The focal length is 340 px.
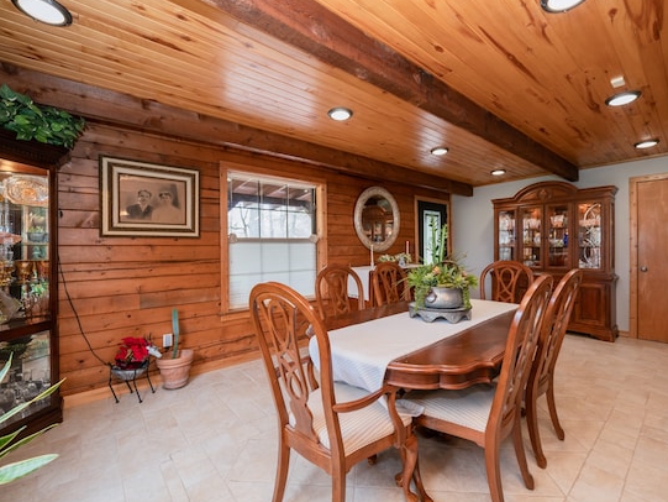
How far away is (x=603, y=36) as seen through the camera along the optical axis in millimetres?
1700

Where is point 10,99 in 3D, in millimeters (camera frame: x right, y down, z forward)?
(-1859, -875, 2042)

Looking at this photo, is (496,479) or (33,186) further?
(33,186)

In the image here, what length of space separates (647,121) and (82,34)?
4.11 metres

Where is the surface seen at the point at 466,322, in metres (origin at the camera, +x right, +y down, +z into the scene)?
(0.81, 0.43, 2.05)

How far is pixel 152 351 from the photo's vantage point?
2822mm

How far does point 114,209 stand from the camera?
283 cm

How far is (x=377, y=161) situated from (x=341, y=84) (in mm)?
1971

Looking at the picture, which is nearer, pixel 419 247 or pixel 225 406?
pixel 225 406

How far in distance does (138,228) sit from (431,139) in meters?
2.78

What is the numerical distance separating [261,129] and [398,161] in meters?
1.84

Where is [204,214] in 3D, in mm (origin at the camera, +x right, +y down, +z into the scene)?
(-1224, -350, 3296)

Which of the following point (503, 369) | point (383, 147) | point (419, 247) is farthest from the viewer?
point (419, 247)

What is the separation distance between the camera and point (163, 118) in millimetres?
2592

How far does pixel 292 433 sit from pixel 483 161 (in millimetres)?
3829

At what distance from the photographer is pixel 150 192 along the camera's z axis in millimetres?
2995

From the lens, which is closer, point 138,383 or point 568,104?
point 568,104

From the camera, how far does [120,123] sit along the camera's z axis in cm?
248

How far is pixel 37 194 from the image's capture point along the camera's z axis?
7.89ft

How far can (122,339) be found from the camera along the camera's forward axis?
2.88m

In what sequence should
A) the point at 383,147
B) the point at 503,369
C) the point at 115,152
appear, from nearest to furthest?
the point at 503,369 → the point at 115,152 → the point at 383,147

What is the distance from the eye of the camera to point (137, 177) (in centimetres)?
293

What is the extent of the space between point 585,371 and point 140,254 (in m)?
4.10
